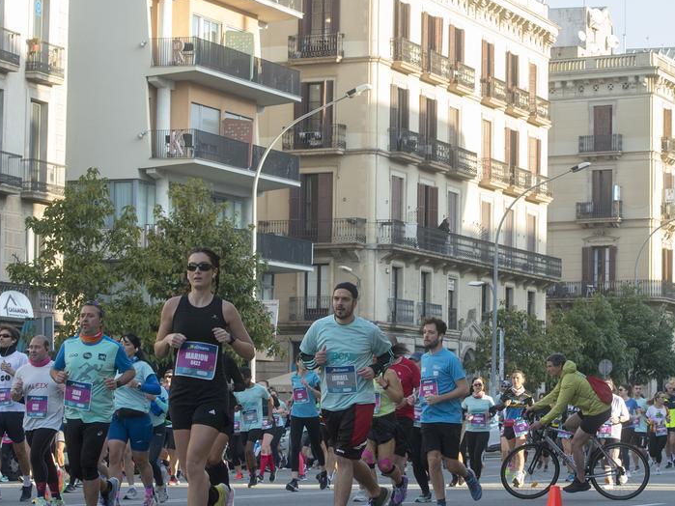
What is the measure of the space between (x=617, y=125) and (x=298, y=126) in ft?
73.8

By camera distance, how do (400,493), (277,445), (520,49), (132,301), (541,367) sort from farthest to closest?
(520,49) → (541,367) → (132,301) → (277,445) → (400,493)

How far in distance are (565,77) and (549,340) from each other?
22.5m

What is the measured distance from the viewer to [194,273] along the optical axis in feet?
38.0

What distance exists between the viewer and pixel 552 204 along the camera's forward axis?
7765 cm

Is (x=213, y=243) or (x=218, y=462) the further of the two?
(x=213, y=243)

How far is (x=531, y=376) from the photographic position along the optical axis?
185ft

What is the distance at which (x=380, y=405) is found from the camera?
19.3 meters

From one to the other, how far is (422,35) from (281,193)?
7.01 metres

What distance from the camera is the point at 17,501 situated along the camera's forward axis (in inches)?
806

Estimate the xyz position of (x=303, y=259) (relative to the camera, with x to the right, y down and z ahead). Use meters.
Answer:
(-0.98, 0.18, 54.37)

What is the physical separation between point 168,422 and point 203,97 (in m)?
27.4

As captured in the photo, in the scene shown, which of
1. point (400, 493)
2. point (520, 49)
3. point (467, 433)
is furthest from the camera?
point (520, 49)

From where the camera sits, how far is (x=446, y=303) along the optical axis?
60845mm

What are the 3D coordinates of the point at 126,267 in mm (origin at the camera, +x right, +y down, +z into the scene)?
(-4565, 304, 40724)

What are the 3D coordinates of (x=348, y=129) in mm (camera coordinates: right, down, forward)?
(328, -3793, 57643)

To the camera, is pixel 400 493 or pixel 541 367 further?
pixel 541 367

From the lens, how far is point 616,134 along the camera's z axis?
7622cm

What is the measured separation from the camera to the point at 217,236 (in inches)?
1610

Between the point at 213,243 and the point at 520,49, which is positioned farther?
the point at 520,49

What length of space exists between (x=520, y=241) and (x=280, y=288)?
12.7 meters

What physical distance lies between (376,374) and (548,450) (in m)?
7.58

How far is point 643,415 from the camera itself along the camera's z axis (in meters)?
35.8
